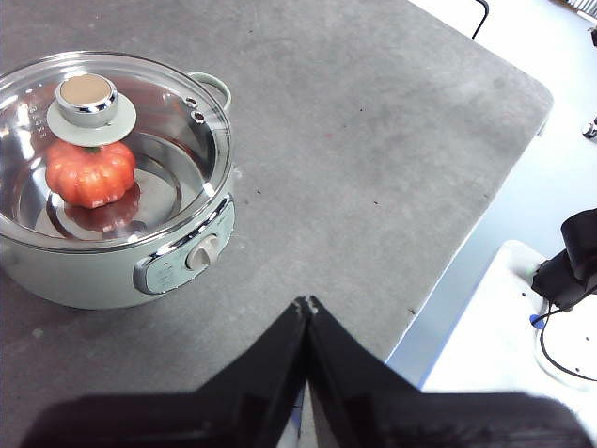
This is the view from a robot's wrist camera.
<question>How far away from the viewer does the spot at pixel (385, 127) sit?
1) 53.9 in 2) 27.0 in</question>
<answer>2</answer>
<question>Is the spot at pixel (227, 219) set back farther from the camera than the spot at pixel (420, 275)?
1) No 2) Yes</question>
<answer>1</answer>
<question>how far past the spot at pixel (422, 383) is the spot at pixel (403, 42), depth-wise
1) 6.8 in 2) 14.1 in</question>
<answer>2</answer>
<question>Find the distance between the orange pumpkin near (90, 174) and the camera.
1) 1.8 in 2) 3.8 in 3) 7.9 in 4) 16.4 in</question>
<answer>4</answer>
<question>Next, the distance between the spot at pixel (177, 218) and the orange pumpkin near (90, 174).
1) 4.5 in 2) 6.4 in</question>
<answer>1</answer>
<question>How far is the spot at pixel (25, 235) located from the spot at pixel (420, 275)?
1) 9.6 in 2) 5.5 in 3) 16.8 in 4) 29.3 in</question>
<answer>3</answer>
